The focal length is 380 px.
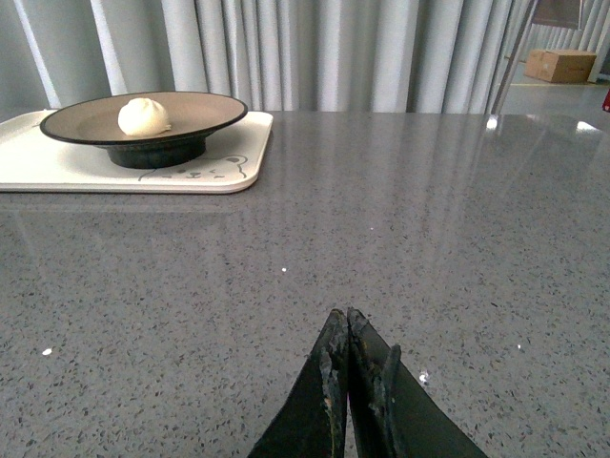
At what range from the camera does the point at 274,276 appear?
0.267m

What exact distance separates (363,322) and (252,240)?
222 mm

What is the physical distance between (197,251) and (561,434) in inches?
9.65

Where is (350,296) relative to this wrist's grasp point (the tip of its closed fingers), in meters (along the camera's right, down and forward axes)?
(0.022, 0.019, 0.149)

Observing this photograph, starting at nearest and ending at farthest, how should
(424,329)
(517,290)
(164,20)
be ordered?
1. (424,329)
2. (517,290)
3. (164,20)

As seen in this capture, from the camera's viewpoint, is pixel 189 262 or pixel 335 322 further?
pixel 189 262

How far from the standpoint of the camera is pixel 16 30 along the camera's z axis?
616 mm

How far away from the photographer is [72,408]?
0.586ft

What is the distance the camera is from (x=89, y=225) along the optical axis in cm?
32.4

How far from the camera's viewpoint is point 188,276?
26.6cm

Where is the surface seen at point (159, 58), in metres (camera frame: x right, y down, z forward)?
(-0.246, -0.296, 0.638)

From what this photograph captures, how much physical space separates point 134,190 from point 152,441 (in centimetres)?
26.3

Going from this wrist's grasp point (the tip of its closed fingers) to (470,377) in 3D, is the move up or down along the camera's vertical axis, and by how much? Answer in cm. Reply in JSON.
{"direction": "down", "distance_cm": 5.2}

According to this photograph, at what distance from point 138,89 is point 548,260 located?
64.3 centimetres

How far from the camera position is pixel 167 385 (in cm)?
19.0

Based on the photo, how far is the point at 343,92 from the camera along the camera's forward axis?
64.5 centimetres

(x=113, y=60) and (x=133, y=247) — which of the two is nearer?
(x=133, y=247)

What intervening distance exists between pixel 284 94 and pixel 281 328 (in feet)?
1.674

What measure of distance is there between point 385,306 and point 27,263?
0.260m

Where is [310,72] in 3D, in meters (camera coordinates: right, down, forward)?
(0.008, -0.273, 0.638)

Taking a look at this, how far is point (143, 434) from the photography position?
16.9 cm

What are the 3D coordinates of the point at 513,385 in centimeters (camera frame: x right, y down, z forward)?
(10.6, 7.8, 19.2)

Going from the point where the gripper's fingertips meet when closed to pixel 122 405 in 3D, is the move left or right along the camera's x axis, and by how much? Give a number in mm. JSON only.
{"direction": "left", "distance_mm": 96}

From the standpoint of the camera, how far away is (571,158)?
0.469 meters

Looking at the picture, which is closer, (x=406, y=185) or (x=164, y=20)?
(x=406, y=185)

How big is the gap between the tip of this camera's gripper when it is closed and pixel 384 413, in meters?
0.037

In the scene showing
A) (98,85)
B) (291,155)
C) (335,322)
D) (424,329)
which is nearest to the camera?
(335,322)
